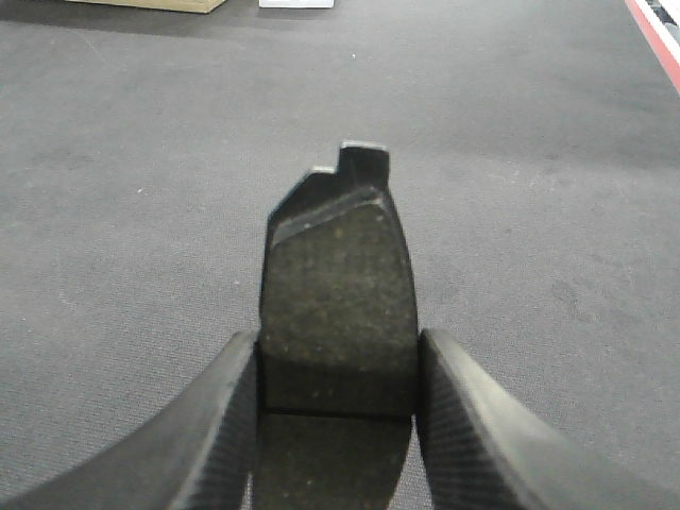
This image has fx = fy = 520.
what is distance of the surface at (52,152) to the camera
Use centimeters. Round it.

61

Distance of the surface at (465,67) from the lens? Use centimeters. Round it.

79

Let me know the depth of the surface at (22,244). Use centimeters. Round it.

49

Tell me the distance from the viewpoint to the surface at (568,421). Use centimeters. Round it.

35

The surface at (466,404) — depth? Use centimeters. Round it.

9

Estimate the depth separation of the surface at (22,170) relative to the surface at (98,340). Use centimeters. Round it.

18

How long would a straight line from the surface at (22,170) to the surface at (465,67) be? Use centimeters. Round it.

60

